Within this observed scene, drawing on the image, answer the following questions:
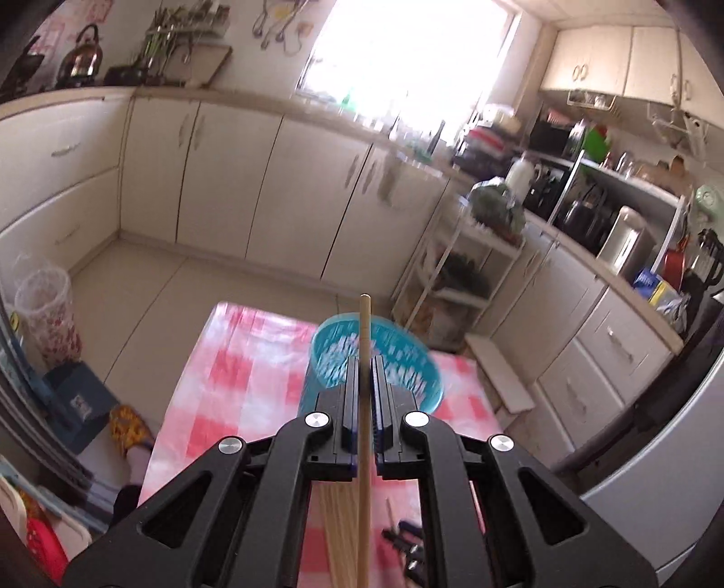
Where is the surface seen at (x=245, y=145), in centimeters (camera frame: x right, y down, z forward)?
(-44.5, -57.8, 90.6)

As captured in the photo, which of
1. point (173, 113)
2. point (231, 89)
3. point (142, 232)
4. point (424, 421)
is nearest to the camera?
point (424, 421)

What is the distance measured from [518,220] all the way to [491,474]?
1103mm

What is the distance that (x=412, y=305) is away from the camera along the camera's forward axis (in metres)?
1.20

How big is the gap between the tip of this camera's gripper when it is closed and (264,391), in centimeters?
26.0

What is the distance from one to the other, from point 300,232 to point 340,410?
1.13m

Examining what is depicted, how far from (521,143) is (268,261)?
1.51 meters

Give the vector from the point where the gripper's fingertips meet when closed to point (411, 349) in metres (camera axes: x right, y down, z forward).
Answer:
(0.056, 0.024, 0.161)

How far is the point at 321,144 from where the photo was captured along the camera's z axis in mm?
951

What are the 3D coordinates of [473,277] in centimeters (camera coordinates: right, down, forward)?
(51.7, -7.8, 119.4)

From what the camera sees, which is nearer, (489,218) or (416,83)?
(489,218)

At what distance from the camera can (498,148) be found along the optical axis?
117.6 centimetres

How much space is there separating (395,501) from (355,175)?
3.466ft

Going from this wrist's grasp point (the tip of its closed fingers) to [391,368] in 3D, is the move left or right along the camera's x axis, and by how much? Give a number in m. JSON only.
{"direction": "right", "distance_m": 0.035}

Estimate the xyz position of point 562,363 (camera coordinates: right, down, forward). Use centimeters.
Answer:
(70.1, 24.0, 75.1)

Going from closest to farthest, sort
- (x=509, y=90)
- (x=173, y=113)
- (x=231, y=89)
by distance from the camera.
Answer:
(x=173, y=113), (x=231, y=89), (x=509, y=90)

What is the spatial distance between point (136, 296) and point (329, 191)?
893 mm

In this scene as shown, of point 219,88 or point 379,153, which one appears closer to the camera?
point 379,153

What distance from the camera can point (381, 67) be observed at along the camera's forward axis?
1209mm

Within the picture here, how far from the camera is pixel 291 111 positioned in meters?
0.86

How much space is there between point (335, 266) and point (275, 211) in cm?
36.6

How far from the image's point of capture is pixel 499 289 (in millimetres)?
1152

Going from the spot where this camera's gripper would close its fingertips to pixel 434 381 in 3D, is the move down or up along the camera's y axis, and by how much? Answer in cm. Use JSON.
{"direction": "down", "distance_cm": 5.2}

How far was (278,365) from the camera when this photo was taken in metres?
0.38

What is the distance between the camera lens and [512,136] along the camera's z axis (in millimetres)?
1214

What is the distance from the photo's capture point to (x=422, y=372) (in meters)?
0.28
